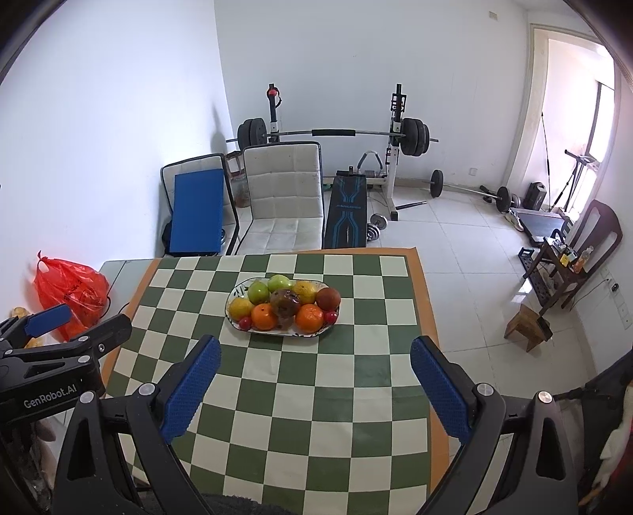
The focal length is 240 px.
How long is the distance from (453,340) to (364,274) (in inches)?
38.40

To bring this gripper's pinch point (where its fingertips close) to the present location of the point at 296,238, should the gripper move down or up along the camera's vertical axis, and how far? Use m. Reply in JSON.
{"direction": "up", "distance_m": 0.192}

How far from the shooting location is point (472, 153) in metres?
1.975

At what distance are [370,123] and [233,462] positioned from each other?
95.83 inches

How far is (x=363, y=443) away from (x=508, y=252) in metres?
2.153

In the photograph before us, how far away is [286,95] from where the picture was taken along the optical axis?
1770 millimetres

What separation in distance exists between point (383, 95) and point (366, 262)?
188.9cm

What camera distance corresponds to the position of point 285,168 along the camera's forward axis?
45.96 inches

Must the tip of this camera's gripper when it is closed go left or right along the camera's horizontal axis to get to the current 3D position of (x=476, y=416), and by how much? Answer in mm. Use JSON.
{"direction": "right", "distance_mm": 54}

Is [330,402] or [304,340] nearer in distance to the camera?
[330,402]

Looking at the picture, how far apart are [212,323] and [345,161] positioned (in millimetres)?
2077

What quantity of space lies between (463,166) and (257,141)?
210.4 centimetres

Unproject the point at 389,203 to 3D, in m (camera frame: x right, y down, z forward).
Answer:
(0.678, -0.603, 2.112)

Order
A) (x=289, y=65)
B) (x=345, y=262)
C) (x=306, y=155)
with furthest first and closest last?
1. (x=289, y=65)
2. (x=306, y=155)
3. (x=345, y=262)

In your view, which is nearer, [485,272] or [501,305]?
[501,305]

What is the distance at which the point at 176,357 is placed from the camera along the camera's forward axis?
50.9 centimetres

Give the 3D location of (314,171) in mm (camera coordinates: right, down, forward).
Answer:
(-4, -489, 1158)

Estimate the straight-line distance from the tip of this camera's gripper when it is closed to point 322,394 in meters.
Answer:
0.393

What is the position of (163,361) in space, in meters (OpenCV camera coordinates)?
(-0.386, 0.234, 0.501)

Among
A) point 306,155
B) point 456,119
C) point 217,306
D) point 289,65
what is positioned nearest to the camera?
point 217,306

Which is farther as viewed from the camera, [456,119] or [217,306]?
[456,119]

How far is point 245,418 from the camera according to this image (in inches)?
16.54

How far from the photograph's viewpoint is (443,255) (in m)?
1.687

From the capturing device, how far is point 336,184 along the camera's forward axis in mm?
2003

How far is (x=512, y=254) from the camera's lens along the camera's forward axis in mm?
1661

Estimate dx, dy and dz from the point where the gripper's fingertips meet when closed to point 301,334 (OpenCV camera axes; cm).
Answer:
(-3.2, 10.8, 39.8)

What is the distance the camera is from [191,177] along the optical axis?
3.649 feet
